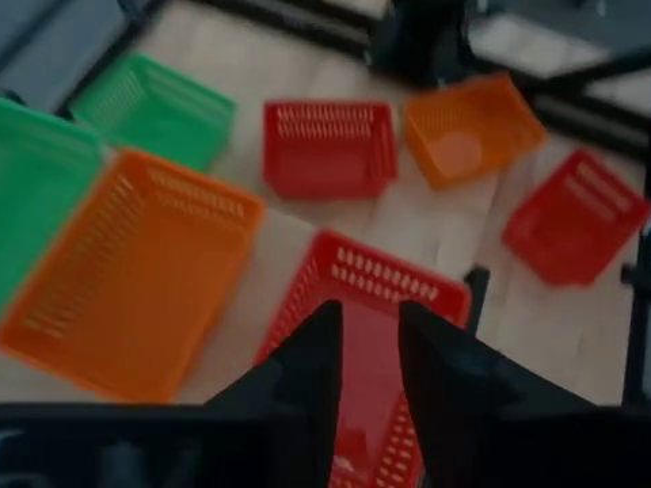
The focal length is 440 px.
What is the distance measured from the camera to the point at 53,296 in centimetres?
28.9

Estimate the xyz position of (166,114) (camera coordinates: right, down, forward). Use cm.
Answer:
(-20.1, -16.4, 56.0)

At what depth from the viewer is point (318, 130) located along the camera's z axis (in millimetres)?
557

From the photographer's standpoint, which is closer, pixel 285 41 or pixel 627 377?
pixel 627 377

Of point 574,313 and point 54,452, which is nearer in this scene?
point 54,452

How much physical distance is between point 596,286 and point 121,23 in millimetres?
706

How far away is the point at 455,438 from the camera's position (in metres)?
0.07

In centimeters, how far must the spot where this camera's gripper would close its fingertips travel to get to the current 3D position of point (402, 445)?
23.0

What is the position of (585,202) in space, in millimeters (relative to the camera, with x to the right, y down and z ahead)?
(332, -53, 550)

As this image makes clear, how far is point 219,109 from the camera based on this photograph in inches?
20.85

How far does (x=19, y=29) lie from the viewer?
1648mm

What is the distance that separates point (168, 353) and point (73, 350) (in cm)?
6.3

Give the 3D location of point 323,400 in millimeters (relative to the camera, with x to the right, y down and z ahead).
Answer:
(0, 23, 65)

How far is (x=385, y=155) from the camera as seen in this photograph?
52.8cm

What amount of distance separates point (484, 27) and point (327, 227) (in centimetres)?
42.5

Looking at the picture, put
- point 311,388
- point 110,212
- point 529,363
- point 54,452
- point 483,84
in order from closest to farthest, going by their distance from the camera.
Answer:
1. point 54,452
2. point 311,388
3. point 110,212
4. point 529,363
5. point 483,84

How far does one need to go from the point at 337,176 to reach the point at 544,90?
295 millimetres

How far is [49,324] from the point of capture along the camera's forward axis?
29.2 cm

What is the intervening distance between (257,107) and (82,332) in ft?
1.21

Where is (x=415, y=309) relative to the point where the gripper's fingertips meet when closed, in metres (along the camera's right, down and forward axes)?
(0.008, -0.005, -0.010)

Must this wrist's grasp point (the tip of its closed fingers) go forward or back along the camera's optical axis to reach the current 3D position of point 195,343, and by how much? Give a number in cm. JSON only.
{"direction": "forward", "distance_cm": 17.1}

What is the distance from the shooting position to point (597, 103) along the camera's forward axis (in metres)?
0.62

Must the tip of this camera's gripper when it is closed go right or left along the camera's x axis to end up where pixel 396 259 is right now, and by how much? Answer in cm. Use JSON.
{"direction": "right", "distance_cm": 3.5}

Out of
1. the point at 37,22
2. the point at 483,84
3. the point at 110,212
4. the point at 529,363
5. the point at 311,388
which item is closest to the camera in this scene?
the point at 311,388

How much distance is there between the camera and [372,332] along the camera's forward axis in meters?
0.33

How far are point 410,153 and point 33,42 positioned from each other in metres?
1.70

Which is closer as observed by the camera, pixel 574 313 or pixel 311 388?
pixel 311 388
